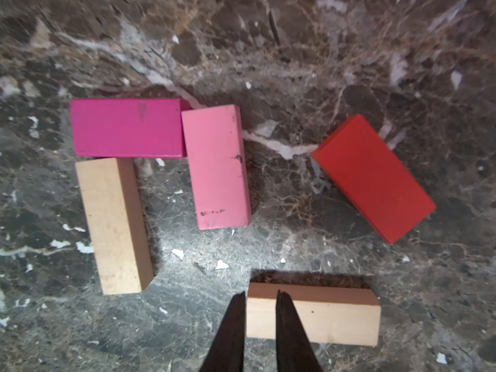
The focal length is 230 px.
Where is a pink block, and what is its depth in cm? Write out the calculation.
Position in the image: (212, 125)
Opposite edges: (209, 108), (226, 226)
Size in the image = sqrt((226 - 209)**2 + (226 - 108)**2) = 119 px
Actual size ~ 5.9 cm
Depth = focal length * actual size / size in the image = 230 * 5.9 / 119 = 11.4 cm
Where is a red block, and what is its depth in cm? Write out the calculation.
Position in the image: (355, 158)
Opposite edges: (334, 132), (413, 226)
Size in the image = sqrt((413 - 334)**2 + (226 - 132)**2) = 123 px
Actual size ~ 6.2 cm
Depth = focal length * actual size / size in the image = 230 * 6.2 / 123 = 11.6 cm
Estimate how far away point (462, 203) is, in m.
0.131
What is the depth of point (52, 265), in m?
0.153
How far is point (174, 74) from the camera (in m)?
0.130
